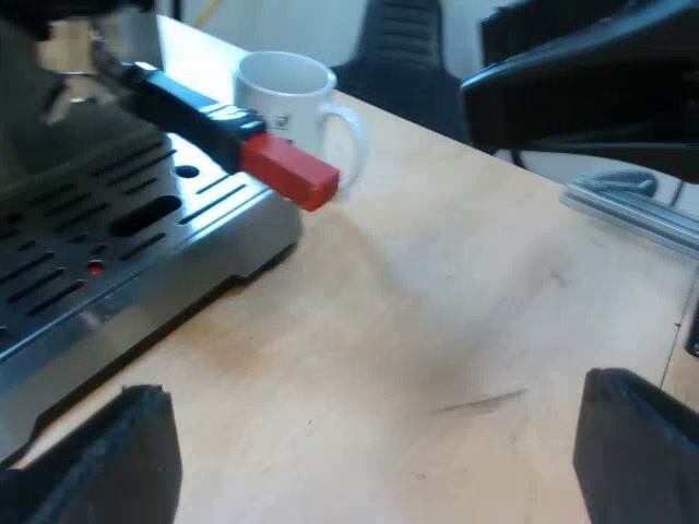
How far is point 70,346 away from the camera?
34.4 cm

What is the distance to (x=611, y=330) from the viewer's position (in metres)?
0.504

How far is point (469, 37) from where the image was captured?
128.7 centimetres

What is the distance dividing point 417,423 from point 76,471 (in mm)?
333

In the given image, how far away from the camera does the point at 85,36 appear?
33.5 centimetres

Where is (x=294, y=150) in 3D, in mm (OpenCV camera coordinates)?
(-31, -61, 314)

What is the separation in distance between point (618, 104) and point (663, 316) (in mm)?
386

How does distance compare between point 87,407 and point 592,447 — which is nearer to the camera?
point 592,447

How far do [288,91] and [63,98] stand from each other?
240mm

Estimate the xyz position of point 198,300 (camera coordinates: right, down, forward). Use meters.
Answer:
(-0.110, 0.015, 0.454)

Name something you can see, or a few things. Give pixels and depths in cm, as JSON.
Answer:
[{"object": "white mug", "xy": [286, 96], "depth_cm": 50.6}, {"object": "bare desk", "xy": [459, 295], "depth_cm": 50.6}, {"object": "espresso machine", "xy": [109, 240], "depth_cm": 40.0}]

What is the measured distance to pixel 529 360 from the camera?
0.463 m

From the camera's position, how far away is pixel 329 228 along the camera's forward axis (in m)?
0.544

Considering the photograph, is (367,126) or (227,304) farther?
(367,126)

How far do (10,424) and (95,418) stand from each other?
261 millimetres

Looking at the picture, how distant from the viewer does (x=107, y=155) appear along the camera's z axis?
18.48 inches

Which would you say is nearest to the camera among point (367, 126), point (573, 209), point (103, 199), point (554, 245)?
point (103, 199)

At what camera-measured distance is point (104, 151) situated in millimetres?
470
